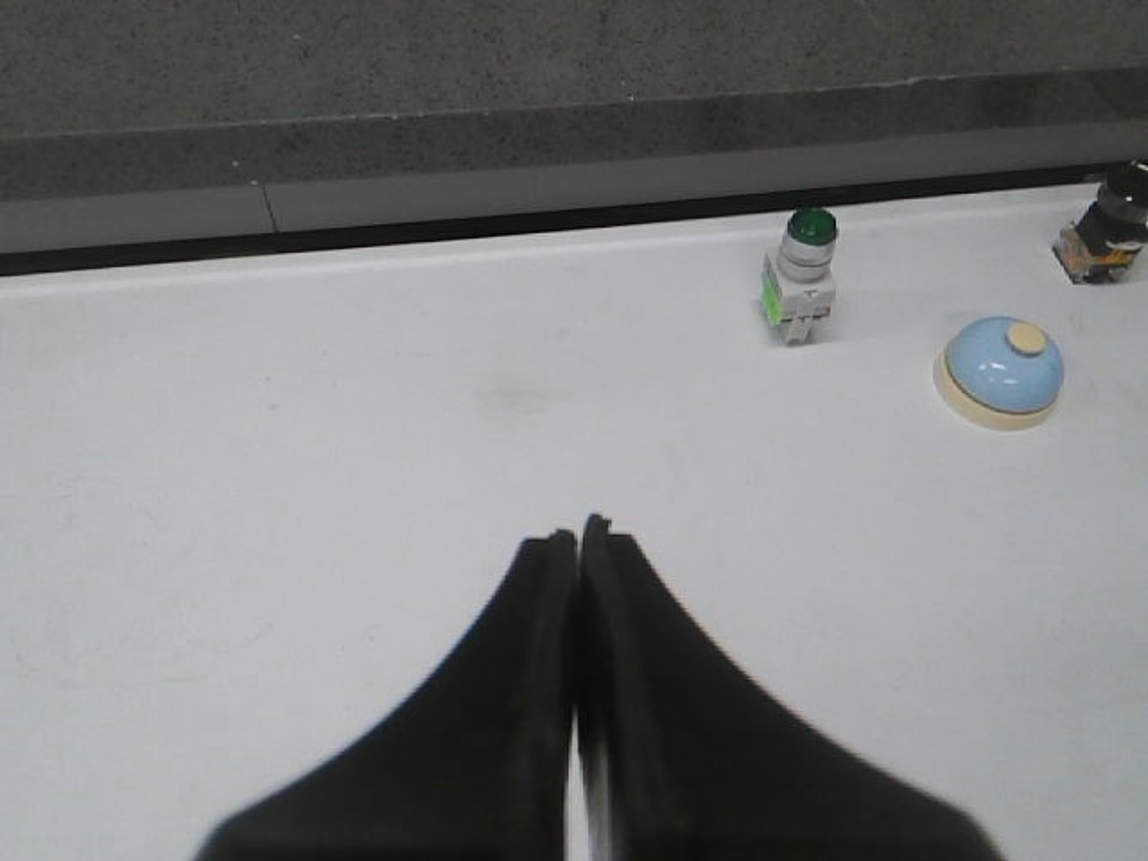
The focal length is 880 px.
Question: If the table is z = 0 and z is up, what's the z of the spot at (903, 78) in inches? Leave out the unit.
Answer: 3.8

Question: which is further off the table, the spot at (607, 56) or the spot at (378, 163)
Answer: spot at (607, 56)

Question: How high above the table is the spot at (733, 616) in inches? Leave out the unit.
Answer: 0.0

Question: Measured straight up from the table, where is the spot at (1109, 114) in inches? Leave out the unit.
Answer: 2.5

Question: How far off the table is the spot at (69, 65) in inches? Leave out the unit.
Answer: 3.8

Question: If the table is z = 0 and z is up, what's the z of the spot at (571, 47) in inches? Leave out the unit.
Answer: 3.8

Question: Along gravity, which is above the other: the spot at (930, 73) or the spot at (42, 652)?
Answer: spot at (930, 73)

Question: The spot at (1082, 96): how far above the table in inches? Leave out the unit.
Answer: 3.1

